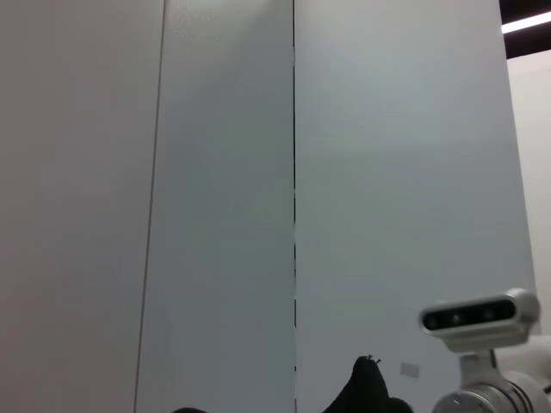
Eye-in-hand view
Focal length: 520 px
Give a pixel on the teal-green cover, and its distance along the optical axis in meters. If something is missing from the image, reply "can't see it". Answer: can't see it
Give a pixel on the grey panelled wall, and its distance along the optical axis in meters. If something is missing from the image, reply "can't see it". Answer: column 225, row 172, 0.820 metres
What's the depth of the spot at pixel column 240, row 149 in this frame (meters)? Answer: 0.876 metres
Please verify whether the lens is less than 7.4 metres from the spot at pixel column 525, row 19. (yes/no) Answer: yes
